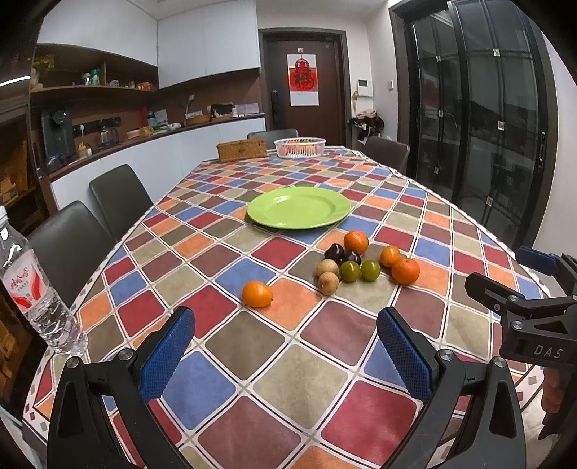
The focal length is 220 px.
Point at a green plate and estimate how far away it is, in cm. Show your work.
Location: (287, 207)
Edge pixels: (247, 208), (350, 208)
Size in pixels = 350 - 247 = 103 px
Actual size ≈ 21.9 cm
Depth = focal length × actual size / size in pixels = 220 × 21.9 / 103 = 46.8 cm
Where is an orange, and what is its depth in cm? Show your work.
Location: (257, 295)
Edge pixels: (242, 289), (272, 299)
Size in pixels = √((272 - 242)² + (299 - 289)²) = 32 px
Actual size ≈ 3.7 cm
Depth = focal length × actual size / size in pixels = 220 × 3.7 / 32 = 25.4 cm
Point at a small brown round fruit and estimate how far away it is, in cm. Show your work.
Location: (327, 280)
Edge pixels: (328, 272), (328, 295)
Size in pixels = 295 - 272 = 23 px
Actual size ≈ 2.9 cm
Depth = focal length × actual size / size in pixels = 220 × 2.9 / 23 = 27.7 cm
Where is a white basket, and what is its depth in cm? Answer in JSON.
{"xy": [303, 147], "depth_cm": 97.6}
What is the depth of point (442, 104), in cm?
116.7
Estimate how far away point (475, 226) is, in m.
0.389
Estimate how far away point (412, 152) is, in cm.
175.9
